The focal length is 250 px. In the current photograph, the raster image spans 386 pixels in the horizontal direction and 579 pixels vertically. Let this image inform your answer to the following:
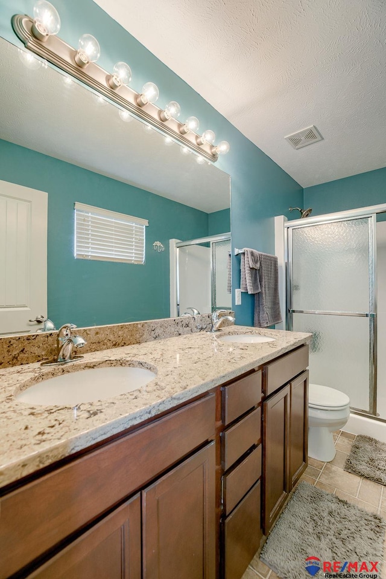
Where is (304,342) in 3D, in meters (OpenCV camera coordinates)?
(0.64, 0.30, 1.44)

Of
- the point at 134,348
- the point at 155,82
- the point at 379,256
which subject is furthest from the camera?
the point at 379,256

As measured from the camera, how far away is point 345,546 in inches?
44.2

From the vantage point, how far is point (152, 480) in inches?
23.7

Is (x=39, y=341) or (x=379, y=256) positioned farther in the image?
(x=379, y=256)

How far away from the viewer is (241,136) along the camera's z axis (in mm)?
2041

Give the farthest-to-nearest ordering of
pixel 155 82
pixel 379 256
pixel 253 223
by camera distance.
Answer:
pixel 379 256
pixel 253 223
pixel 155 82

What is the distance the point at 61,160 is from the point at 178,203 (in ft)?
2.16

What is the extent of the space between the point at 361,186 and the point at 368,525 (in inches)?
114

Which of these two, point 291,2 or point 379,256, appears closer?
point 291,2

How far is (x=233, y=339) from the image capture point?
61.5 inches

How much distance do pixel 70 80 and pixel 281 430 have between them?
5.87 ft

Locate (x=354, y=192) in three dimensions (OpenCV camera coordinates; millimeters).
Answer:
(1785, -1071, 2762)

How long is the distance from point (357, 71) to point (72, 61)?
157 cm

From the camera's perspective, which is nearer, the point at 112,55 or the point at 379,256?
the point at 112,55

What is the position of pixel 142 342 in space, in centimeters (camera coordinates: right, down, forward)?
(-25, 26, 124)

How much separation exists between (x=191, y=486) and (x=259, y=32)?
197 centimetres

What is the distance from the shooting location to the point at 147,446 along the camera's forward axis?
0.58 meters

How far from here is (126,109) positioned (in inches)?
47.4

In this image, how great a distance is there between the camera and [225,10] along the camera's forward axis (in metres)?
1.17

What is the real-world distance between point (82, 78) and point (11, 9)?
27cm

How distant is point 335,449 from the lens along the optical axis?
1826 mm

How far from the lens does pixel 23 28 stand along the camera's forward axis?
0.90 metres
